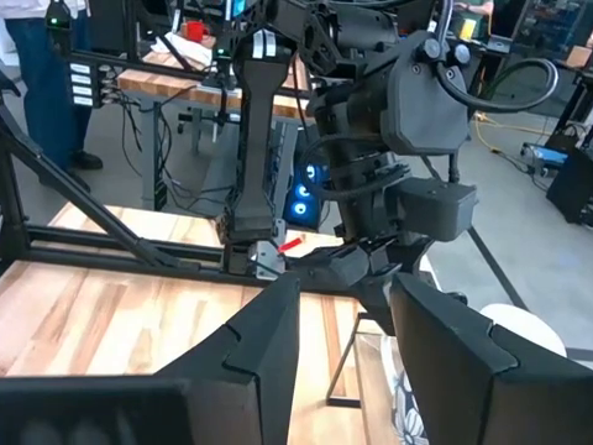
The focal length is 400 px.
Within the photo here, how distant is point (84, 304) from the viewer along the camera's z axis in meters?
0.634

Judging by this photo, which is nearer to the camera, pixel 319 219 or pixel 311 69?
pixel 311 69

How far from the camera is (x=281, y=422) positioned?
8.0cm

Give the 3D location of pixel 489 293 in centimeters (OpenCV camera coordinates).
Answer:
(112.5, 41.3, 228.2)

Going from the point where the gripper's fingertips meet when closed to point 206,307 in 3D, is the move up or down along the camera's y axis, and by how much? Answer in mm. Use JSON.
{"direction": "down", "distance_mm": 121}

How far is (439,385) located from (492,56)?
5167mm

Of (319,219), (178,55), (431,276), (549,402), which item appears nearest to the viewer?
(549,402)

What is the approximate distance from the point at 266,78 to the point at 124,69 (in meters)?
1.354

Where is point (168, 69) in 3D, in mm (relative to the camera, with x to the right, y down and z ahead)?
(-523, -627, 1679)

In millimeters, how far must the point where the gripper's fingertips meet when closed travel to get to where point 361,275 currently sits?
195

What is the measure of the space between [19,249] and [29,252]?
1.5cm

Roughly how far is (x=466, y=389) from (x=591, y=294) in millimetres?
3019

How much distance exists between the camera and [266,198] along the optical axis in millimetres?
636

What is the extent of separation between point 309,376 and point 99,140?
2691mm

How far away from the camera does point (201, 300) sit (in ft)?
2.235

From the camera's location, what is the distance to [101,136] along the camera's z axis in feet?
9.324

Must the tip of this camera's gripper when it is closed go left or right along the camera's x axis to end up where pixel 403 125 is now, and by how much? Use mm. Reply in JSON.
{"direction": "right", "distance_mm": 49}

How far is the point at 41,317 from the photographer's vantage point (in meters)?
0.602

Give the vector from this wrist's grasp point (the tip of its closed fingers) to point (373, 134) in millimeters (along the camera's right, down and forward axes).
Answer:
(38, -81, 175)

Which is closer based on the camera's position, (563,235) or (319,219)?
(319,219)

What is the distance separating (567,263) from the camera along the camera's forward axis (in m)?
2.669

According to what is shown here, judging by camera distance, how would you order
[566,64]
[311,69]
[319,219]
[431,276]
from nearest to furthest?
[311,69] → [431,276] → [319,219] → [566,64]

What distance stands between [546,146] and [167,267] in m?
4.639

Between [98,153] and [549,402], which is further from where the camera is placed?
[98,153]

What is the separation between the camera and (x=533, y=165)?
4009 mm

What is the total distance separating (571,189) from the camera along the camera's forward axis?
128.41 inches

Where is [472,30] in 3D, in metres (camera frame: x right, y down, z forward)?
(1.916, -2.092, 4.262)
